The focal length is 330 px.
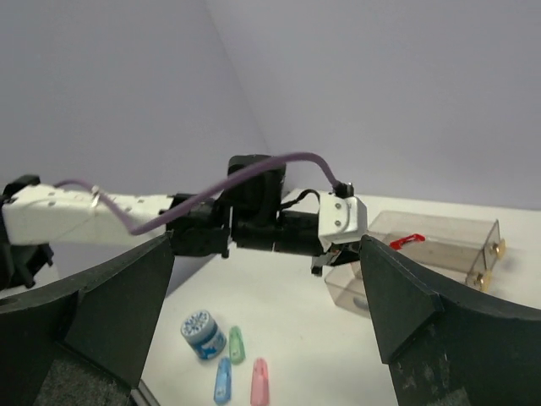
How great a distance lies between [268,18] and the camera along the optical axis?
0.806 m

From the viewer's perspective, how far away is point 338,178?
967 mm

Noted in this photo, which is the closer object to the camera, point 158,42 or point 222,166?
point 158,42

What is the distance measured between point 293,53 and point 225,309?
63.1 cm

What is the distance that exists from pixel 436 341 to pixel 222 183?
0.308m

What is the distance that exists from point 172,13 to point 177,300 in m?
0.750

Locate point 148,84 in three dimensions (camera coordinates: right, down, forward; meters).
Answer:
(-0.331, -0.297, 0.843)

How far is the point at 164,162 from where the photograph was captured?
0.889m

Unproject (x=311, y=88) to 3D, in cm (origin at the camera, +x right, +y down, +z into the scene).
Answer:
(8.5, -28.5, 84.3)

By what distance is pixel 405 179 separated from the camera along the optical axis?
80.9 centimetres

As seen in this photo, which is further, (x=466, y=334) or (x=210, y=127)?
(x=210, y=127)

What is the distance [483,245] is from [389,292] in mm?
528

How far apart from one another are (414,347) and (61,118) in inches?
33.18

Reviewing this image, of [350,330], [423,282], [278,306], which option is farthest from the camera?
[278,306]

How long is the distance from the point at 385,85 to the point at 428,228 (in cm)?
31.2

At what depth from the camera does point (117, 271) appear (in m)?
0.099

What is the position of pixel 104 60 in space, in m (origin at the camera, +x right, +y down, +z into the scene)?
(-0.406, -0.328, 0.769)

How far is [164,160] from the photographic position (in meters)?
0.888

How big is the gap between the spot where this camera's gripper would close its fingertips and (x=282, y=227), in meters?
0.258

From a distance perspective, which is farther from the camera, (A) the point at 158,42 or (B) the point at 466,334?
(A) the point at 158,42

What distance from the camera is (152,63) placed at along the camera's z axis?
2.771 ft

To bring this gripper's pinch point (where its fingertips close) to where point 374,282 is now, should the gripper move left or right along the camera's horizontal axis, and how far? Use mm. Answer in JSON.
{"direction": "right", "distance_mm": 42}

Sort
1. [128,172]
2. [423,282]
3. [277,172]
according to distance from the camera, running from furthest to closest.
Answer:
[128,172]
[277,172]
[423,282]

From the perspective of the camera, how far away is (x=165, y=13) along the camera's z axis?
2.805 ft

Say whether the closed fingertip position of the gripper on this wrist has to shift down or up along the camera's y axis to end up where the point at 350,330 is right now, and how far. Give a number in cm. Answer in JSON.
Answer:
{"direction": "down", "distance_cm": 20.6}

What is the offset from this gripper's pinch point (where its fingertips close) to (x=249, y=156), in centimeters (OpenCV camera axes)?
(-2.8, -7.1, 24.7)

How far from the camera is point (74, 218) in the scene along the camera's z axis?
37.3 cm
